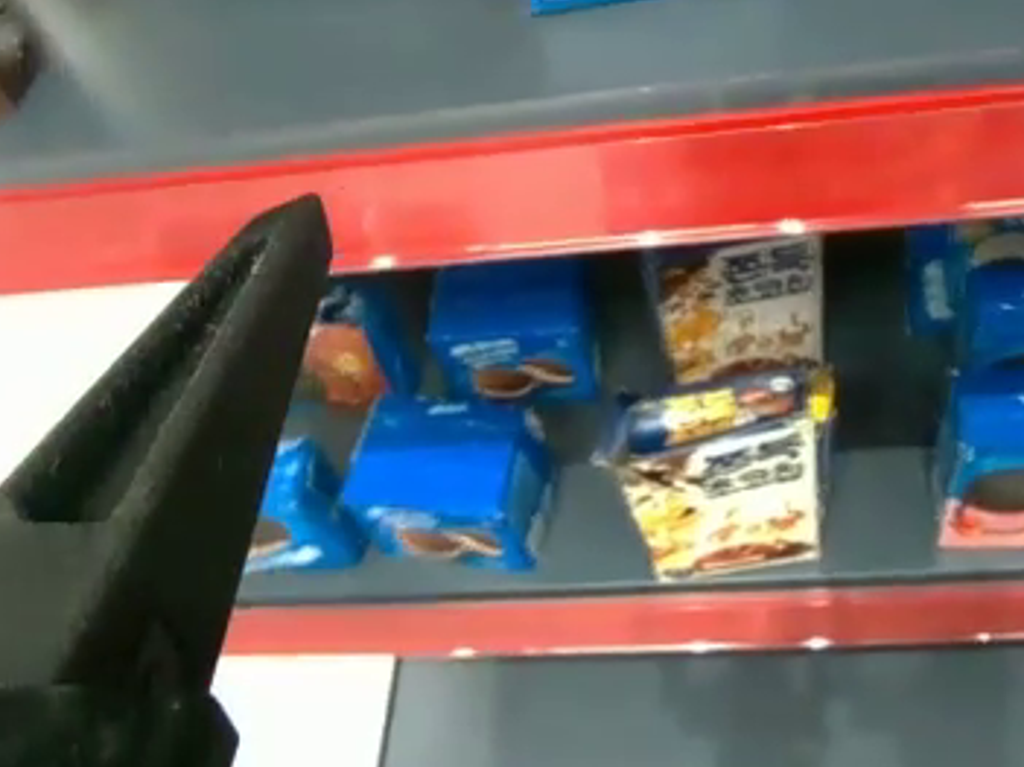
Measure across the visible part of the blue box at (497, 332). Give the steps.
Real size ≈ 11.4 cm
Edges: (429, 336), (590, 328)
Size in pixels = √((590 - 429)² + (336 - 328)²) = 161 px
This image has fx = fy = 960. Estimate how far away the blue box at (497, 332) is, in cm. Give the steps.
Distance from the camera = focal length × real size / size in pixels = 960 × 11.4 / 161 = 68.0 cm
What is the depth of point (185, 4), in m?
0.378
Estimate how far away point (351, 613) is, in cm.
66.7
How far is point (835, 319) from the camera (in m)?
0.732
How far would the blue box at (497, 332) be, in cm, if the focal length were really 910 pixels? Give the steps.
Distance from the camera = focal length × real size / size in pixels = 910 × 11.4 / 161 = 64.4 cm
